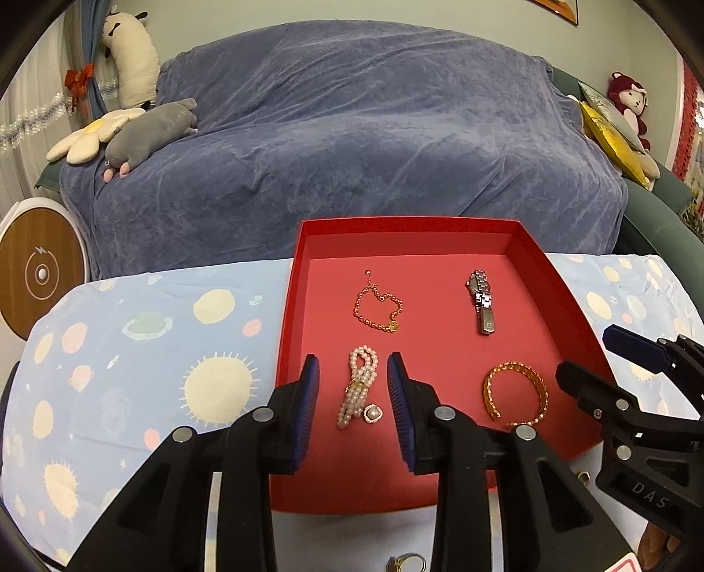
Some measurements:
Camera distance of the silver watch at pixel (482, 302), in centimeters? 23.6
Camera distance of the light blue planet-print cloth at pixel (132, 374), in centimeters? 19.0
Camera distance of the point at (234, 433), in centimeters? 6.7
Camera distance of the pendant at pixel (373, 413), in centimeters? 17.5
